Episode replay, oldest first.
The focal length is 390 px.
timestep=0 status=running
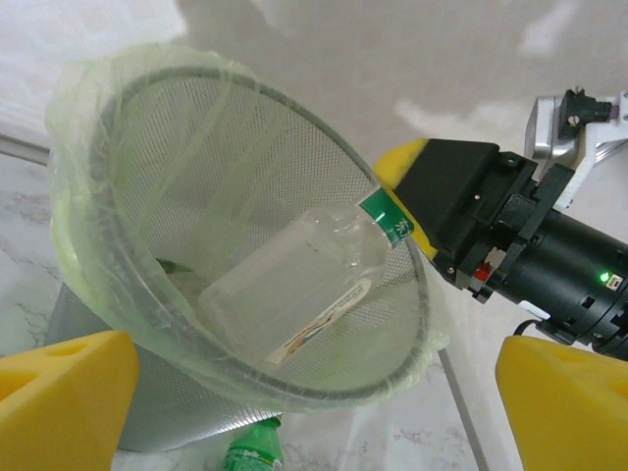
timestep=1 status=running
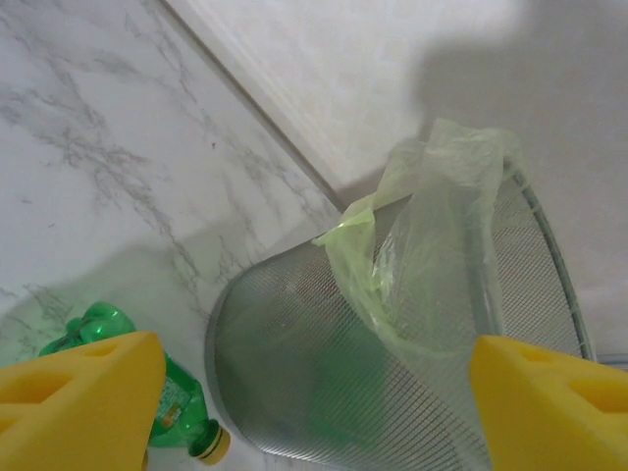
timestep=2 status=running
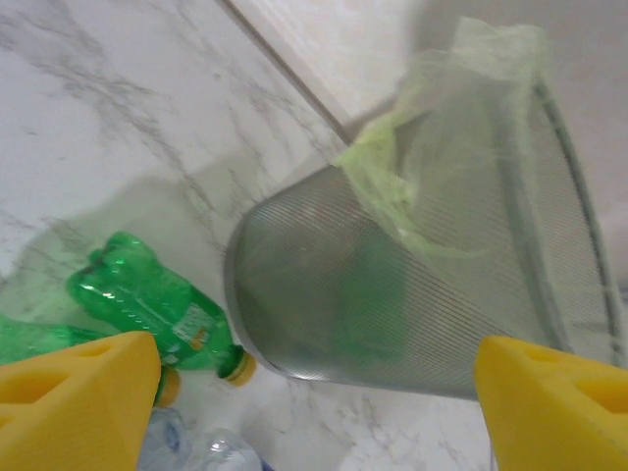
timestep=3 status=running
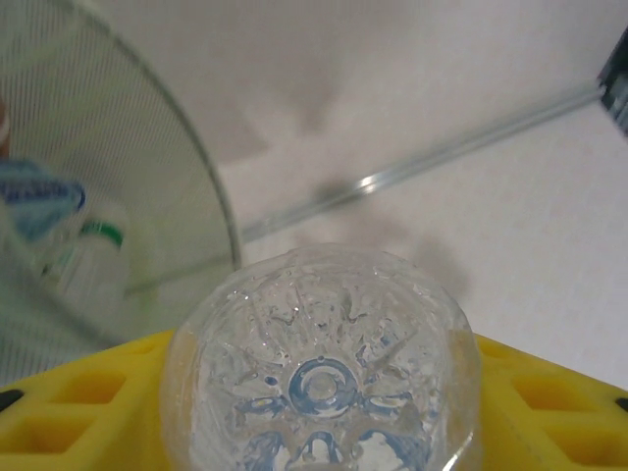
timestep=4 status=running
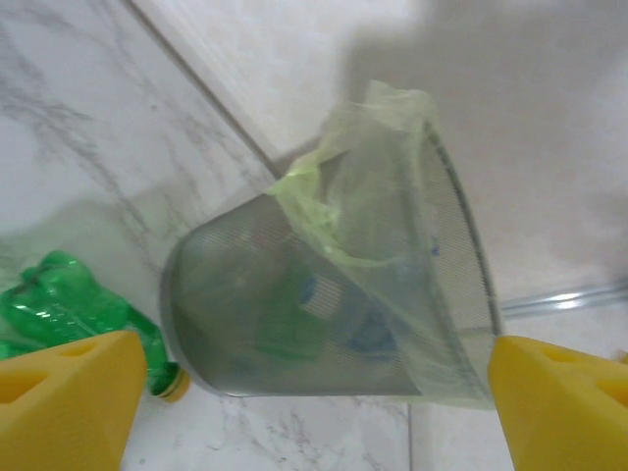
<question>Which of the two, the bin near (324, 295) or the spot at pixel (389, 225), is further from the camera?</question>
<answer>The bin near (324, 295).</answer>
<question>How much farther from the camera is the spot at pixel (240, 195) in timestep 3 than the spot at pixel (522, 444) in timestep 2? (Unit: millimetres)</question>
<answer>766 mm.</answer>
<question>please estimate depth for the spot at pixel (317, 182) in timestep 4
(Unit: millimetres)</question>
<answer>309 mm.</answer>
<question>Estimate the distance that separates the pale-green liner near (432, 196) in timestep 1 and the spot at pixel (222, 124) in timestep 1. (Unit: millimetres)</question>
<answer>339 mm.</answer>
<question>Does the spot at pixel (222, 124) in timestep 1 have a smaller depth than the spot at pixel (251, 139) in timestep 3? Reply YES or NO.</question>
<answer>YES.</answer>
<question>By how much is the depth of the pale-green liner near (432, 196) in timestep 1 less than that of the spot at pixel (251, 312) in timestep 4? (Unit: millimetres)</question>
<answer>110 mm.</answer>
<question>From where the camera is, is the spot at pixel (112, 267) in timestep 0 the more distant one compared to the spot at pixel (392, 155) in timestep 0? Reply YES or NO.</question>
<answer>NO.</answer>
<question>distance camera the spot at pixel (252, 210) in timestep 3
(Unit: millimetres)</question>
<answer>911 mm.</answer>
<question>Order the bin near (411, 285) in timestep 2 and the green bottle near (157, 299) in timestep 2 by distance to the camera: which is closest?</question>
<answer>The bin.</answer>
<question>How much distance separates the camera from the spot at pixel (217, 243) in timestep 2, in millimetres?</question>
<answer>387 mm.</answer>
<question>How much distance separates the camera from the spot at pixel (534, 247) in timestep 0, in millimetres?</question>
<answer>190 mm.</answer>
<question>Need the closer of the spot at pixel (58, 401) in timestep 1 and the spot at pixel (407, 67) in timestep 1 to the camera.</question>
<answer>The spot at pixel (58, 401) in timestep 1.</answer>
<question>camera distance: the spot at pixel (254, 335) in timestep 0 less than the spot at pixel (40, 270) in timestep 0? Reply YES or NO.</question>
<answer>YES.</answer>
